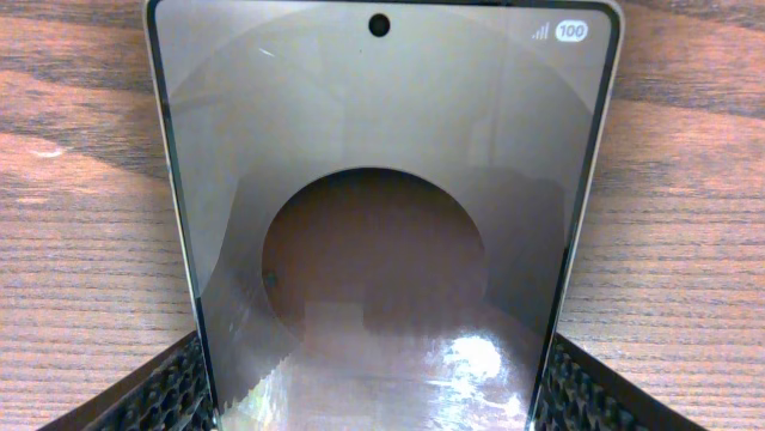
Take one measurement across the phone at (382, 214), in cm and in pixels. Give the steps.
Real size ~ 8.5 cm
Edges: (177, 214), (582, 214)
Apparent size = 582 - 177 = 405 px
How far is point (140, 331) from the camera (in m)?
0.095
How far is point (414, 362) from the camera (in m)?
0.094
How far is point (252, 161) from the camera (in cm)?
7.7
